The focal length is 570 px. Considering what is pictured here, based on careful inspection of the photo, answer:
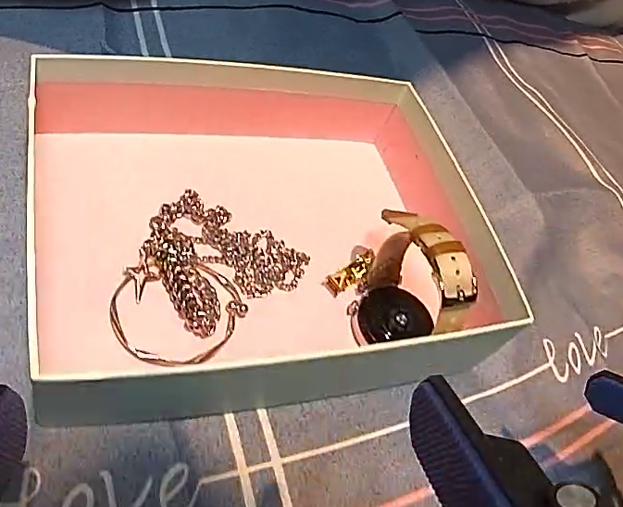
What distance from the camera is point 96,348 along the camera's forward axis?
0.680 feet

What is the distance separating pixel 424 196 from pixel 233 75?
0.119 meters

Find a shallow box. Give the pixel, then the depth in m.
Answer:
(257, 392), 0.201 m

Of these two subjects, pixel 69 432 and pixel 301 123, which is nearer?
pixel 69 432

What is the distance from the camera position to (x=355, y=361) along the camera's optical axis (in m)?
0.200

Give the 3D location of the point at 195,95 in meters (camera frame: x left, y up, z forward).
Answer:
(0.056, 0.077, 0.267)

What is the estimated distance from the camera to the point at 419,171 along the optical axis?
11.97 inches

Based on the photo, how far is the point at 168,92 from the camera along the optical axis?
0.854ft

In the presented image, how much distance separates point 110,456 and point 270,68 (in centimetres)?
19.0

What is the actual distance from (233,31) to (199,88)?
0.109 metres

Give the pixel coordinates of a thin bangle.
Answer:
(165,346)

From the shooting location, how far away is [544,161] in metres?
0.383

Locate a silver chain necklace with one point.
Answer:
[211,253]

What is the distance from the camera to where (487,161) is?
34.9 cm

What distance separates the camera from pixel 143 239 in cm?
24.3

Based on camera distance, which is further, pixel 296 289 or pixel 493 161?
pixel 493 161

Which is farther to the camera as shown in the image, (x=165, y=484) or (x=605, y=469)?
(x=605, y=469)

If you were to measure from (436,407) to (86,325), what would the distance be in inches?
5.98

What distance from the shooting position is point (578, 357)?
0.958 feet

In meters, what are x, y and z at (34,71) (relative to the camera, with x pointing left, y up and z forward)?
(0.115, 0.077, 0.211)

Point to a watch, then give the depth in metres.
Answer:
[405, 295], 0.268 metres
